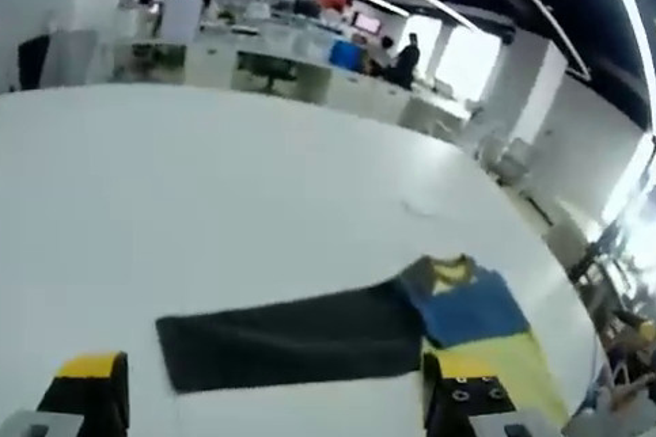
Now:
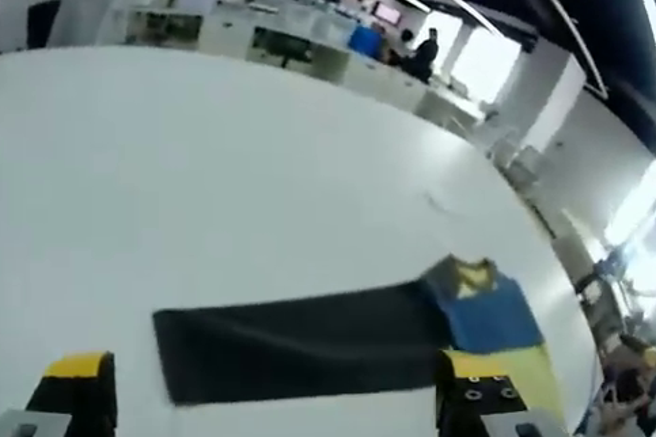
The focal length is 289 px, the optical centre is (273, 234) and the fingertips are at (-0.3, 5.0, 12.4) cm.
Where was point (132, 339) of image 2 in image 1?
[136, 343]
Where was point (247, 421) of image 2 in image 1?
[244, 405]
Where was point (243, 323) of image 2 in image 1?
[238, 325]
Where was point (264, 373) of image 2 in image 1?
[257, 365]
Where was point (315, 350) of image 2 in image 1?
[302, 345]
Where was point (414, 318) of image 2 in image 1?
[393, 314]
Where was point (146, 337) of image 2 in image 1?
[149, 341]
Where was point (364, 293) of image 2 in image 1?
[344, 294]
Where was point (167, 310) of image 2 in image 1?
[169, 317]
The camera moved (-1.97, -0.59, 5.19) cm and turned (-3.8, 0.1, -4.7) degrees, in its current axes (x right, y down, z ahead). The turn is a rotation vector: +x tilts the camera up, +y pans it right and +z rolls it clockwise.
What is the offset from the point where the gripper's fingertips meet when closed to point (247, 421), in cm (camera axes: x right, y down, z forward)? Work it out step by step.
Same point in image 1: (244, 405)
Lens distortion: large, but it has little effect on this depth
Corrected for the turn = (244, 405) rotated by (3.8, -0.1, 4.7) degrees = (232, 377)
Parallax in y = 377 - 421 = -44 px
Pixels from centre = 377 - 234 = 143 px
Depth = (focal length * move down - pixels from centre * move ahead) / parallax = (289 * (-0.59) - 143 * 5.19) / (-44) = (-170.51 - 742.17) / (-44) = -912.68 / (-44) = 20.7 cm
Right of the camera: about -2.2 cm
Down from the camera: about 15.9 cm
From the fingertips = (right, down, depth) - fingertips = (-2.2, 15.9, 20.7) - (-0.3, 5.0, 12.4) = (-1.9, 10.9, 8.3) cm
Between the fingers? no
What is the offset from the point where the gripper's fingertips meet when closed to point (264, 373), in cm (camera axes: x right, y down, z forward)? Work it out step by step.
Same point in image 1: (257, 365)
Lens distortion: small
Corrected for the turn = (257, 365) rotated by (3.8, -0.1, 4.7) degrees = (247, 341)
Parallax in y = 341 - 373 = -32 px
Pixels from centre = 341 - 234 = 107 px
Depth = (focal length * move down - pixels from centre * move ahead) / parallax = (289 * (-0.59) - 107 * 5.19) / (-32) = (-170.51 - 555.33) / (-32) = -725.84 / (-32) = 22.7 cm
Right of the camera: about -0.8 cm
Down from the camera: about 12.0 cm
From the fingertips = (right, down, depth) - fingertips = (-0.8, 12.0, 22.7) - (-0.3, 5.0, 12.4) = (-0.5, 7.0, 10.3) cm
Between the fingers? no
